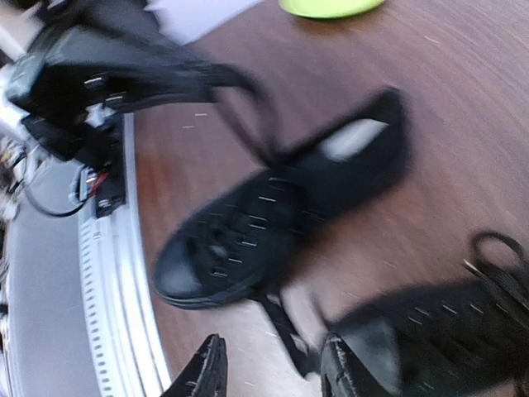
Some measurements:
[request] Sliding the shoe at (452, 339) straight sideways out of the frame, which way is the longer trip, right or left?
[reply] Left
[request] Which way should the gripper move sideways to back away from the shoe at (452, 339), left or right, from the camera's view?
[reply] Left
